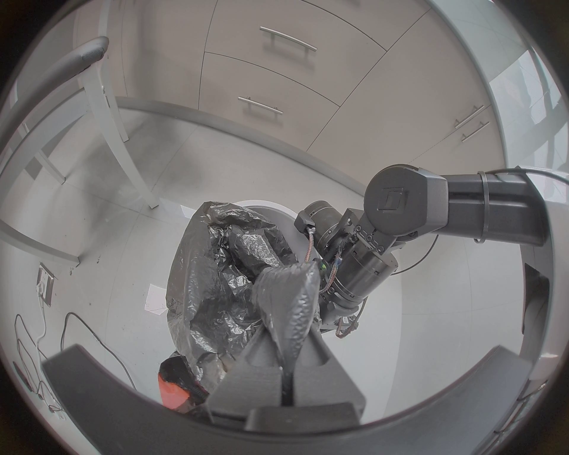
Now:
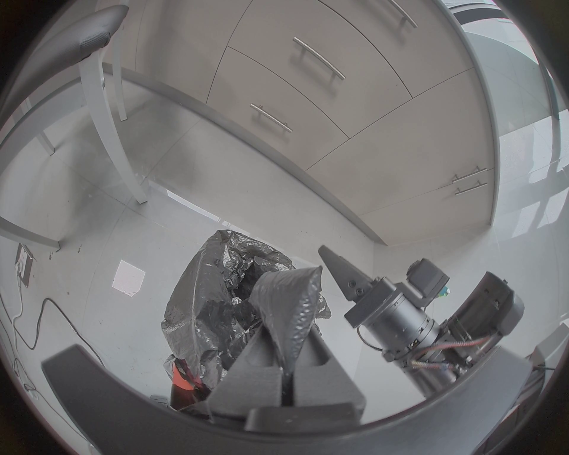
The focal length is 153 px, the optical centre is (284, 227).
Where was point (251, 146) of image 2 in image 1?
[249, 140]
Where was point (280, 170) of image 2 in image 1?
[282, 157]
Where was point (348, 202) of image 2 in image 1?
[357, 175]
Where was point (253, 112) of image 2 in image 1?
[243, 105]
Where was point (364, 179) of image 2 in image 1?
[367, 146]
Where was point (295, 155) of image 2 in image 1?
[292, 138]
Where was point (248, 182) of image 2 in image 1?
[252, 173]
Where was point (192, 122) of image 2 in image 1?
[189, 130]
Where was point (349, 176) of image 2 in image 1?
[351, 146]
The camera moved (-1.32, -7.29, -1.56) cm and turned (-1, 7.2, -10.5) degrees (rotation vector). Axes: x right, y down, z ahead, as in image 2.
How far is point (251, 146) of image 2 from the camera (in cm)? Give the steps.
Match in image 1: (249, 140)
Lens distortion: too large to triangulate
Depth: about 60.1 cm
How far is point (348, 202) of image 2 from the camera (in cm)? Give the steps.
Match in image 1: (357, 175)
Lens distortion: too large to triangulate
Depth: about 70.9 cm
